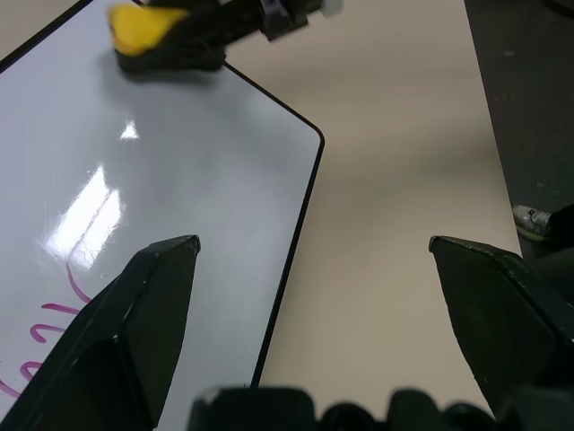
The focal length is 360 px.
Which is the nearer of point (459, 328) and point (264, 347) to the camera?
point (459, 328)

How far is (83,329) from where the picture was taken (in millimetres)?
60

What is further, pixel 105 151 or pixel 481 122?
pixel 481 122

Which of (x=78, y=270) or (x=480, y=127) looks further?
(x=480, y=127)

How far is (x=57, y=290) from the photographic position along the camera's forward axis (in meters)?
0.161

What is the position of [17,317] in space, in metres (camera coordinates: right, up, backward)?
(-0.116, -0.043, -0.150)

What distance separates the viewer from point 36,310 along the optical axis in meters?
0.154

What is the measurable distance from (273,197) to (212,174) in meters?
0.046

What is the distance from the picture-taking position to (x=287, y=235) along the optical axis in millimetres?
242

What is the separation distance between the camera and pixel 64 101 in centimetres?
19.7

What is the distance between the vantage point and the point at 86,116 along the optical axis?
20.1cm

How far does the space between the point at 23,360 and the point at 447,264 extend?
169 millimetres

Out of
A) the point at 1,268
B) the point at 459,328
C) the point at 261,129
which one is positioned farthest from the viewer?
the point at 261,129

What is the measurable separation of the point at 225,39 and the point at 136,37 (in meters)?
0.048

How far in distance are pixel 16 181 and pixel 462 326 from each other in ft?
0.652

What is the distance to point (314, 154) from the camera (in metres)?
0.289

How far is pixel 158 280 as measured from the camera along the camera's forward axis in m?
0.073

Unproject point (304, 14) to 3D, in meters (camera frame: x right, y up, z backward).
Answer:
(0.010, 0.113, -0.195)

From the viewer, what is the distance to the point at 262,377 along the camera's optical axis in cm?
19.6

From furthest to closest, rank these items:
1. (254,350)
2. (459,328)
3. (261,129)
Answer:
(261,129) → (254,350) → (459,328)

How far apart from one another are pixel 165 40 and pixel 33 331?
158 mm

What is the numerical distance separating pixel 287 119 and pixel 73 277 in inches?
7.61

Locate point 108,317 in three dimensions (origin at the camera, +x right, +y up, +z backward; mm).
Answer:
(-31, -18, -62)
